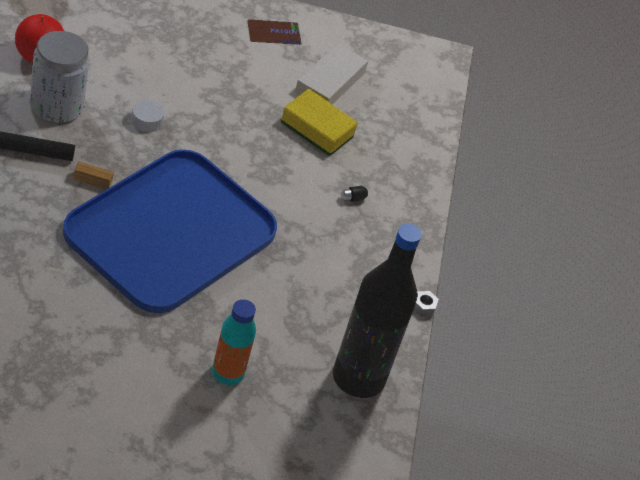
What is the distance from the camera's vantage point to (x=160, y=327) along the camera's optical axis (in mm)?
2277

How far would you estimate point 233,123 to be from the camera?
2.57 metres

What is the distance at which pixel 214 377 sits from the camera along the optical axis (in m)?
2.24

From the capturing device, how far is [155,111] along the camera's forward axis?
2522 mm

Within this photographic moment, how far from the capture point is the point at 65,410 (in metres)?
2.16

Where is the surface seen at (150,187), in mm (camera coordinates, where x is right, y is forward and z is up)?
(-250, 2442, 77)

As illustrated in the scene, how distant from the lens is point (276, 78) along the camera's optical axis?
8.714ft

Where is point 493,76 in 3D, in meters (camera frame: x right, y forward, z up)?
(0.407, 3.878, 0.383)

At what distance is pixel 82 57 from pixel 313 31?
47.5 centimetres

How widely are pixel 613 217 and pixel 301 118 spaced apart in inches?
50.64

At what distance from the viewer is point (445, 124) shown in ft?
8.73

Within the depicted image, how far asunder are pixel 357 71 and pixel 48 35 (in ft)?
1.68

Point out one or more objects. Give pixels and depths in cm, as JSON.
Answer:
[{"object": "plug", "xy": [354, 193], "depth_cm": 249.1}, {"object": "block", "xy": [93, 175], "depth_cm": 241.1}]

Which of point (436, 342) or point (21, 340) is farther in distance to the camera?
point (436, 342)

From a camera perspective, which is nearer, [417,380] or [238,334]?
[238,334]

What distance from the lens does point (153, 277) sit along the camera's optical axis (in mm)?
2330

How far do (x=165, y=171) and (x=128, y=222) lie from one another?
121 mm

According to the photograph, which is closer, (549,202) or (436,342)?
(436,342)
